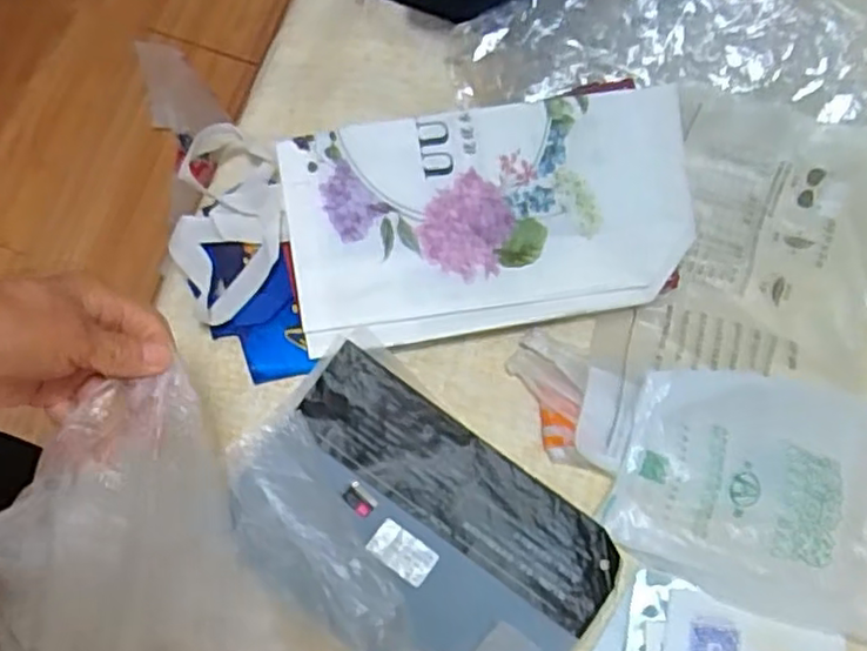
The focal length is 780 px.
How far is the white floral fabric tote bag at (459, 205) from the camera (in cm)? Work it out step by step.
Edges: (288, 242), (690, 187)
Physical size ≈ 32.7 cm
Apparent size = √((690 - 288)² + (242 - 187)²) = 406 px
Distance = focal length × physical size / apparent size = 780 × 32.7 / 406 = 62.8 cm
